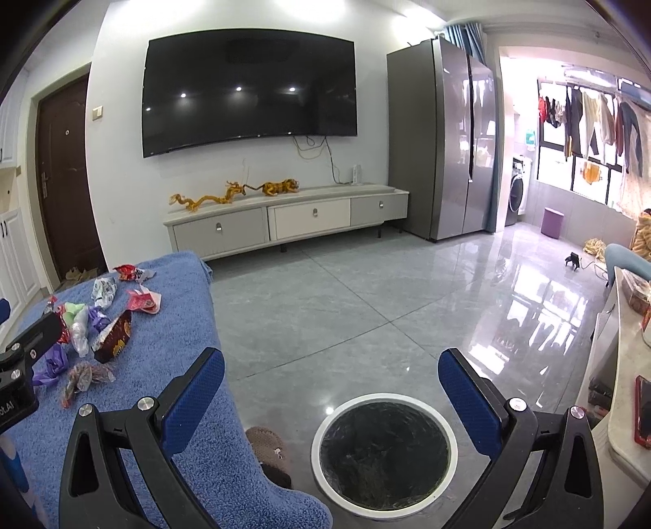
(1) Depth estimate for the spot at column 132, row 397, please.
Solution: 18.8cm
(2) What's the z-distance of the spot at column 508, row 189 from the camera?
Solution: 211.1cm
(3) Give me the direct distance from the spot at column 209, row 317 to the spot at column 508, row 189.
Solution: 293.6cm
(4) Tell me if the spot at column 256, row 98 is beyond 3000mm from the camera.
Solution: no
